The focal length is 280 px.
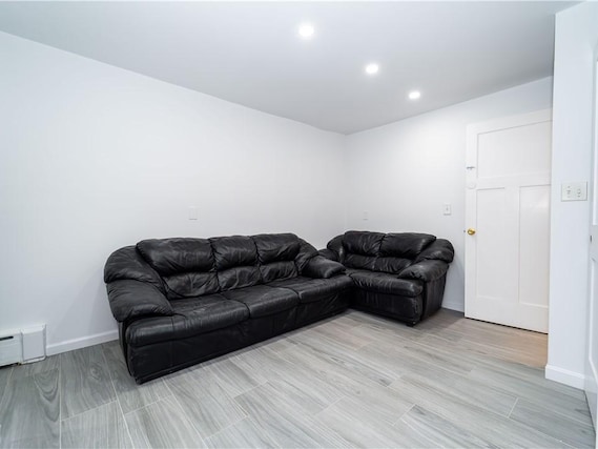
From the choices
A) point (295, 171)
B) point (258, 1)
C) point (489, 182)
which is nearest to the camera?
point (258, 1)

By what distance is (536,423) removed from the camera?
5.10ft

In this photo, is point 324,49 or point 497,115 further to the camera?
point 497,115

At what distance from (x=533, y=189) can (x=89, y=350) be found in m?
4.50

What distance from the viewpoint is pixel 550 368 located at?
195 centimetres

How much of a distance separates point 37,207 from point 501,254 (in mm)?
4454

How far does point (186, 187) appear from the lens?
3.17 m

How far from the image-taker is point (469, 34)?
2.14m

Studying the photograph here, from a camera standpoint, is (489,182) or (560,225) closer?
(560,225)

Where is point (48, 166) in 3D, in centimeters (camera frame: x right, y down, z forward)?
(-212, -49, 239)

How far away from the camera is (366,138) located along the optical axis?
4560mm

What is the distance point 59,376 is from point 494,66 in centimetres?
449

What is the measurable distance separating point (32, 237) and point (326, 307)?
2769 mm

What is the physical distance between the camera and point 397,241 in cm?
373

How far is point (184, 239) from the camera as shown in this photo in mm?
2968

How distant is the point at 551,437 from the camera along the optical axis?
1447 millimetres

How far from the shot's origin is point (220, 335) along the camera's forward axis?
233cm

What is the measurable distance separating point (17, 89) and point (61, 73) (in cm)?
35

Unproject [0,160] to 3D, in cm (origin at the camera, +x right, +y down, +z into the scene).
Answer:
(-233, -50, 221)

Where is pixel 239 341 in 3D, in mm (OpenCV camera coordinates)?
(-523, 1022, 2446)

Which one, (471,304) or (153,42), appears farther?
(471,304)

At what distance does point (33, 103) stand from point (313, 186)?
3.29 metres

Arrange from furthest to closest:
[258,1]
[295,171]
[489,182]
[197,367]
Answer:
[295,171], [489,182], [197,367], [258,1]
